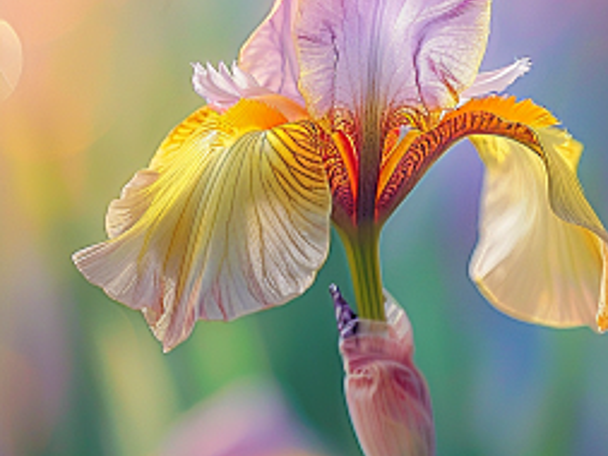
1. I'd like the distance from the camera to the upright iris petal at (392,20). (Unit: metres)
0.181 metres.
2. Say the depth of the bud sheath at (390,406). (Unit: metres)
0.189 metres.
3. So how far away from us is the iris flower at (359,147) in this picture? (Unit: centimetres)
19.1 centimetres.
